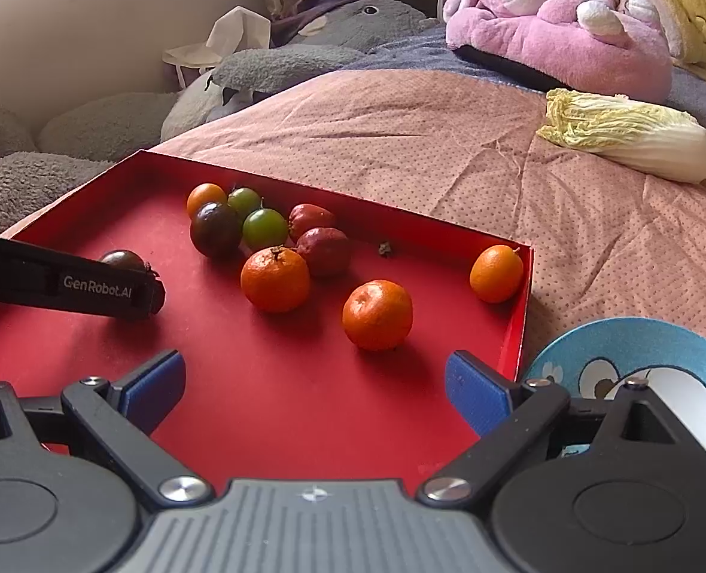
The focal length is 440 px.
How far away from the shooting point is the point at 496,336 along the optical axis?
25.8 cm

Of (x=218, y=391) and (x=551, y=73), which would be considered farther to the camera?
(x=551, y=73)

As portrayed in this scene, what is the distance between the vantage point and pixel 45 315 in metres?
0.246

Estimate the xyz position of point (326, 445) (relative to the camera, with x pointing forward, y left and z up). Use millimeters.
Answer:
(206, 12, -77)

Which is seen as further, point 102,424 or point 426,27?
point 426,27

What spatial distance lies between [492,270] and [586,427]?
0.184 meters

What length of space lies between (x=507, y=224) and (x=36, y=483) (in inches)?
13.48

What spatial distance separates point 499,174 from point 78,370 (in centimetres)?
37.1

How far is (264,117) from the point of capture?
0.456 meters

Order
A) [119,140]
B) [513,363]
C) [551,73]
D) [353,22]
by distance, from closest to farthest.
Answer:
[513,363], [551,73], [119,140], [353,22]

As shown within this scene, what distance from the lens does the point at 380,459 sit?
7.91 inches

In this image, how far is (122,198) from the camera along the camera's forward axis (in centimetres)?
34.2

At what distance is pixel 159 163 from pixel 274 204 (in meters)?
0.122

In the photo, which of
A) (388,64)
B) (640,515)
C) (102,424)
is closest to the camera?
(640,515)

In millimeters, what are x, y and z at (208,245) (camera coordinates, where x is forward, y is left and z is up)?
(281, 94, 26)

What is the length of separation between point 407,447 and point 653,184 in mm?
377

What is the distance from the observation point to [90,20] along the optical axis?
0.914 metres

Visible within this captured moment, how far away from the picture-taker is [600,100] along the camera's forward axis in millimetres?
412

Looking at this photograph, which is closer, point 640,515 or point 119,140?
point 640,515

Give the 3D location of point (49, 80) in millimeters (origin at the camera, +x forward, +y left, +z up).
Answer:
(894, 802, 540)

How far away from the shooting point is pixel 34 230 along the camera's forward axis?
0.884ft

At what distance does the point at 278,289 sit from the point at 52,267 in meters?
0.139

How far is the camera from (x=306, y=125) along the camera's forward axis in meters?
0.445
